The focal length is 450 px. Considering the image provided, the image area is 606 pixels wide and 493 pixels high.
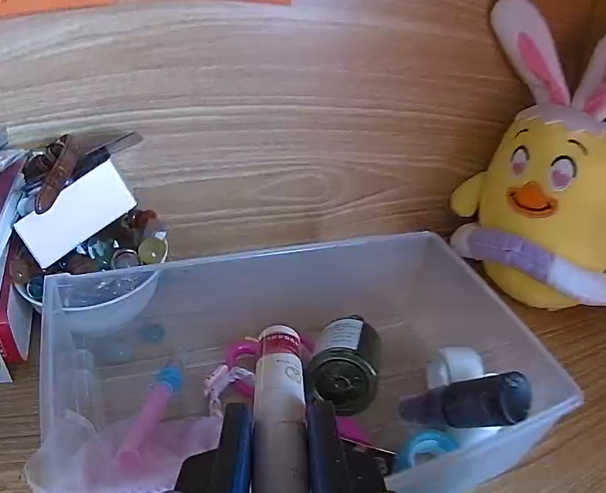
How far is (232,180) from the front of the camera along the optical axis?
352 mm

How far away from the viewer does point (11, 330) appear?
0.747 ft

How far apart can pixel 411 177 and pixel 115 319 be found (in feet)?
0.944

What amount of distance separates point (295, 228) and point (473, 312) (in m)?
0.177

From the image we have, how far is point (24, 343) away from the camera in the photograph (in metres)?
0.249

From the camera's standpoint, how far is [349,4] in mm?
304

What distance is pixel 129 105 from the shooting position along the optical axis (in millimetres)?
290

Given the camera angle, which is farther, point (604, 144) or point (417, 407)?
point (604, 144)

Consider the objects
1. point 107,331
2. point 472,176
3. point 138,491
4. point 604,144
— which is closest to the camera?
point 138,491

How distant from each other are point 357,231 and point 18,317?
0.299m

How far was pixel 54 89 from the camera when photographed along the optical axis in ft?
0.860

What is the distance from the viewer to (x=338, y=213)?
0.407 meters

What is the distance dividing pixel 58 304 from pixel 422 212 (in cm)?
34.3

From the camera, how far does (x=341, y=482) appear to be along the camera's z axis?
0.265ft

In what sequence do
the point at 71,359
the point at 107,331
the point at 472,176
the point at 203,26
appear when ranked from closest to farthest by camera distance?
the point at 71,359 < the point at 107,331 < the point at 203,26 < the point at 472,176

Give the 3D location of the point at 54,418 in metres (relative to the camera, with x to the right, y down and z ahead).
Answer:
(-0.099, 0.067, 0.152)

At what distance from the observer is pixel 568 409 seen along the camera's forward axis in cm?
19.2

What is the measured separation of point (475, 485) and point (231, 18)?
33.7 cm

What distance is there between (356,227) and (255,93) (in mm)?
163

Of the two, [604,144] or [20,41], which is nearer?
[20,41]

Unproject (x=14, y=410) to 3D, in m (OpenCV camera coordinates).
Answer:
(-0.179, 0.097, 0.225)

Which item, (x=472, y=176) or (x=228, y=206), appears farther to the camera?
(x=472, y=176)

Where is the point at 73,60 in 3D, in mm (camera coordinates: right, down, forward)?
(-150, -129, 258)
